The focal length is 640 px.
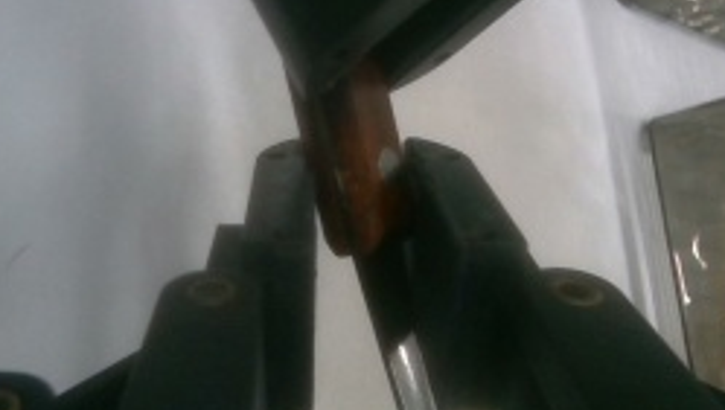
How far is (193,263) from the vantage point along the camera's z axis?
0.426ft

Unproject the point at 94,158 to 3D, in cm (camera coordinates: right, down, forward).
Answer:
(-5.3, -0.9, 12.0)

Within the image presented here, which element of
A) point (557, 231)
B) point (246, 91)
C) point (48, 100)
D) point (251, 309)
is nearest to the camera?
point (251, 309)

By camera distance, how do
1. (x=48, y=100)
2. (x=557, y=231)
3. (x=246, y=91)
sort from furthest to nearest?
(x=557, y=231) → (x=246, y=91) → (x=48, y=100)

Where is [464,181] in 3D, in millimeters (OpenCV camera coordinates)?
(13, -3, 82)

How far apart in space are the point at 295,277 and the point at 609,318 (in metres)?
0.032

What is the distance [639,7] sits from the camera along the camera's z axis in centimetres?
27.3

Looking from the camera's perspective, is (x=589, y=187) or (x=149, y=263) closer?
(x=149, y=263)

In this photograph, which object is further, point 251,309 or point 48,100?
point 48,100

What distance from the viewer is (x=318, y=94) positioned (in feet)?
0.271

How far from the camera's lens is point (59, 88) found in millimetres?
117

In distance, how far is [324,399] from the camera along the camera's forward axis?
0.477 ft

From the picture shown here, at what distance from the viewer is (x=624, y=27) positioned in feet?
0.870

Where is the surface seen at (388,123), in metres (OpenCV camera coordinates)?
(0.003, -0.010, 0.081)

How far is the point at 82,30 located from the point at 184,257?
0.168 ft

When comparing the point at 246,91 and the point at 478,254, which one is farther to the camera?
the point at 246,91

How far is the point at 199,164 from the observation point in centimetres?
13.4

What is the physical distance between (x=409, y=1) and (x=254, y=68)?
0.083 metres

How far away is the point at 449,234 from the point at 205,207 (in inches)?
2.95

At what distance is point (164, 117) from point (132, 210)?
0.021 metres

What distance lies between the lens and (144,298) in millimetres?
122

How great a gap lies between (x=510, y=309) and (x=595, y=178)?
0.174 metres

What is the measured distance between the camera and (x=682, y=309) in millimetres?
242
